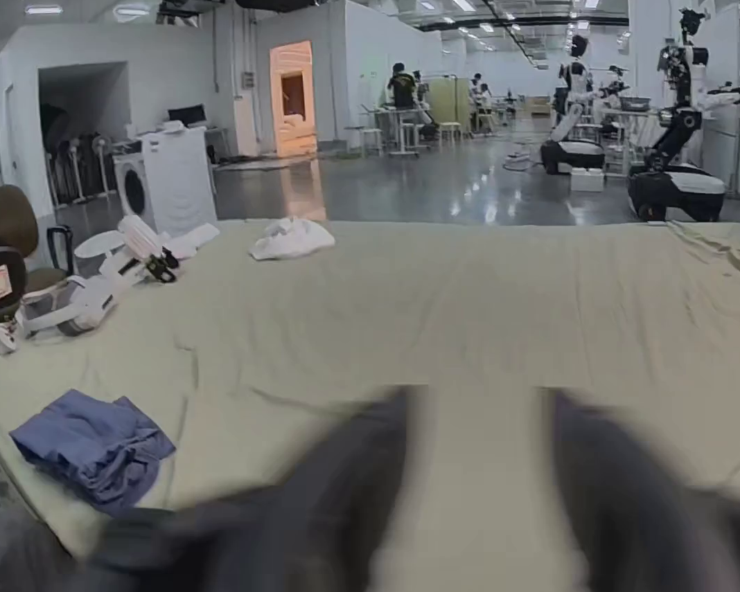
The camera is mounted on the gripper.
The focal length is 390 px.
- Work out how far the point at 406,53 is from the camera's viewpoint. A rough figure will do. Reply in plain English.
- Maybe 6.7 m.
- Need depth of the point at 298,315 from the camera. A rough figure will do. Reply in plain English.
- 0.8 m.
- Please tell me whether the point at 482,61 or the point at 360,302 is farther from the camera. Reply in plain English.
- That's the point at 482,61.
